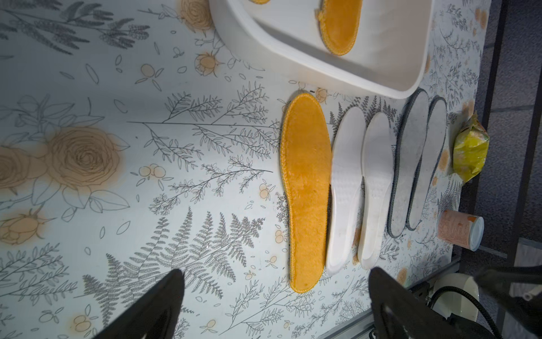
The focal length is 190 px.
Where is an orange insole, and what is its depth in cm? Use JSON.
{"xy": [305, 145], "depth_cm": 23.0}
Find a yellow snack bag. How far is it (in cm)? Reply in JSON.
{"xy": [471, 145], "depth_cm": 41.3}
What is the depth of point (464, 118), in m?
0.473
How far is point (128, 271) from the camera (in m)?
0.161
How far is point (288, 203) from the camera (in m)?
0.231
